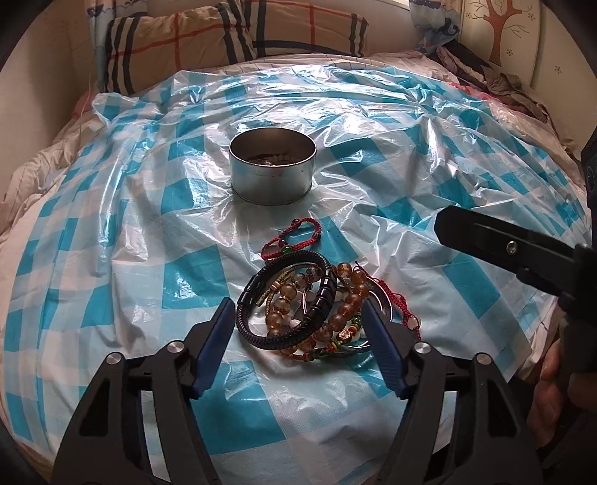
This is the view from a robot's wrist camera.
* **the plastic sheet @ (410, 157)–point (192, 199) distance:** 27 cm.
* **line length point (202, 133) to point (291, 313):** 32 cm.
* **the plastic sheet @ (410, 157) depth (from camera):** 26 cm.
* **point (192, 199) range from camera:** 23 cm.
* **nearer of point (214, 287) and point (345, 237):** Point (214, 287).
